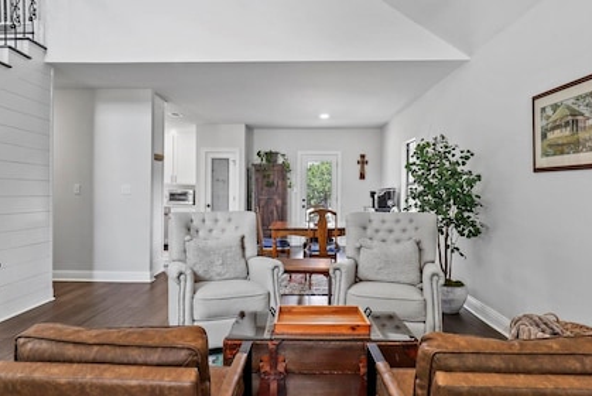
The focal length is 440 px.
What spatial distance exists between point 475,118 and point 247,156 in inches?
207

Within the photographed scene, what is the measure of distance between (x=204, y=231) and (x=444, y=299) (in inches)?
88.5

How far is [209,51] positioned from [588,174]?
329cm

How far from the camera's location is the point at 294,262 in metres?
4.37

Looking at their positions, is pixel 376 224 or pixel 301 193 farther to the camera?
pixel 301 193

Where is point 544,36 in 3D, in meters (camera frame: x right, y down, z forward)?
(1.70, -1.11, 3.01)

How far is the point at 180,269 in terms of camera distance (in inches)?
121

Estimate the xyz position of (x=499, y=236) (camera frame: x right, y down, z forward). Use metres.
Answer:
(1.70, 0.32, 3.71)

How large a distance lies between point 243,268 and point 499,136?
2.39 meters

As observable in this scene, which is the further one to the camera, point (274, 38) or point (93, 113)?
point (93, 113)

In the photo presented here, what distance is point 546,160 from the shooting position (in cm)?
300

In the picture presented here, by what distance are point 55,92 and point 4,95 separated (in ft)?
5.54

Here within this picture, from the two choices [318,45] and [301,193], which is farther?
[301,193]

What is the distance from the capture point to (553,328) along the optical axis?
8.19ft

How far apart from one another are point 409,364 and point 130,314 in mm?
2761

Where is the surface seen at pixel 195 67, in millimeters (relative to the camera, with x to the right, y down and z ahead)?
(-1019, -1326, 4415)

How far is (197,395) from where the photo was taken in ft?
3.55

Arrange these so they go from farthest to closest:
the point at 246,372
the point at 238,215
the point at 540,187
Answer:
the point at 238,215
the point at 540,187
the point at 246,372

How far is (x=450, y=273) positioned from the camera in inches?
178

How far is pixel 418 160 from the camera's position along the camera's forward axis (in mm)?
4348

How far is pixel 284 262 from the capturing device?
439 cm

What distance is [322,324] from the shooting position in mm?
2330

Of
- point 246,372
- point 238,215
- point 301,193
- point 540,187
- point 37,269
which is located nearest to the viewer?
point 246,372
